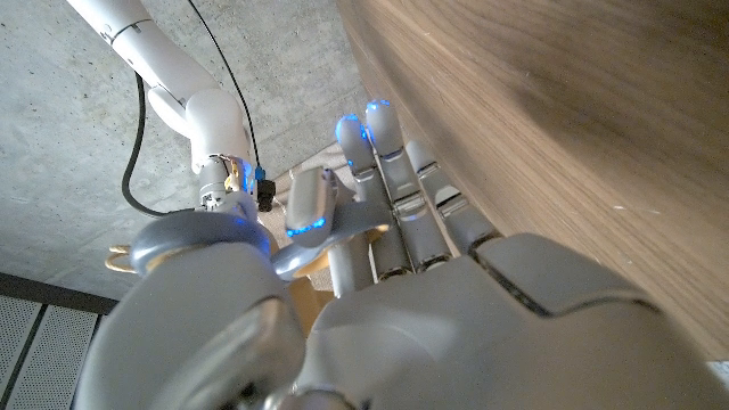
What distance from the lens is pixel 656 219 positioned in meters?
0.131

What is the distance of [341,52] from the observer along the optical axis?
806mm

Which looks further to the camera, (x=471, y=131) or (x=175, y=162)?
(x=175, y=162)

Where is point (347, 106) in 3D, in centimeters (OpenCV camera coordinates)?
(-3.9, -35.6, 93.5)

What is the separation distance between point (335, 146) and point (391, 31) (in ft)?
2.072

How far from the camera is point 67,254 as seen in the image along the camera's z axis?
3.362 feet

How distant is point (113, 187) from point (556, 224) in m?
1.231

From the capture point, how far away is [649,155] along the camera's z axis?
0.121 m

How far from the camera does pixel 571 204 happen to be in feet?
0.605

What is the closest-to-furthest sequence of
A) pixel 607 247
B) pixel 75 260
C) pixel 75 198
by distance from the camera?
pixel 607 247 < pixel 75 198 < pixel 75 260

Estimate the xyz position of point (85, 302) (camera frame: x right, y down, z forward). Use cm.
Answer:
(-126.3, 38.7, 117.8)

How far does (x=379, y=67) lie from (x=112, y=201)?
1.044 meters

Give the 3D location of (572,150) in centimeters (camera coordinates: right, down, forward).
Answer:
(13.7, -3.6, 16.3)

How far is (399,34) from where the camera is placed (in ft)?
1.195

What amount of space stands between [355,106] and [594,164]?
0.872 m

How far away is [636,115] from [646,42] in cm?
2.9

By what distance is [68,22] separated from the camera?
588mm

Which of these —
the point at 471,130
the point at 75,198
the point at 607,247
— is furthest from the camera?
the point at 75,198

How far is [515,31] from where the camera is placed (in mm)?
165

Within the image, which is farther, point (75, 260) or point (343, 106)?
point (75, 260)

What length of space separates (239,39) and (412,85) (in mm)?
574

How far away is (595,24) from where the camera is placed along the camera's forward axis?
0.393 feet

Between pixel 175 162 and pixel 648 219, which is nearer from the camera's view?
pixel 648 219
